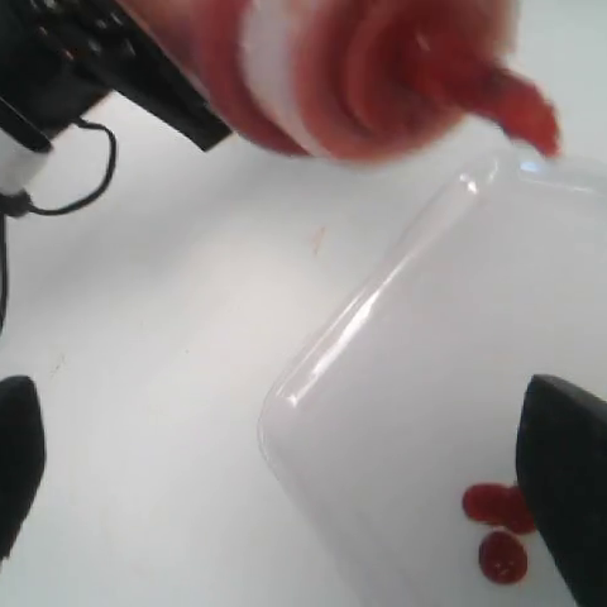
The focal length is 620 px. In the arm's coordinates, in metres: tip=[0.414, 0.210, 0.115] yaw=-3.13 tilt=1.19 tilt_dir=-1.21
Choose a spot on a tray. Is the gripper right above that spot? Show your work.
Tray: pixel (423, 329)
Going straight down, the gripper lands at: (544, 601)
Gap right in the image ≈ -0.024 m
Gap up in the image ≈ 0.120 m
Image right, in the arm's axes = (cos(yaw), sin(yaw)) = (cos(-3.13), sin(-3.13)) = (-1.000, -0.012)
Image up, in the arm's axes = (-sin(yaw), cos(yaw)) = (0.012, -1.000)
Move = gap right × image right + gap up × image up = -0.024 × (-1.000, -0.012) + 0.120 × (0.012, -1.000) = (0.025, -0.120) m
New position = tip + move = (0.414, 0.210) + (0.025, -0.120) = (0.439, 0.090) m
Length of the move = √(0.025² + (-0.120)²) = 0.123 m
Lined up (within 0.02 m)? 0.123 ≥ 0.02, so no
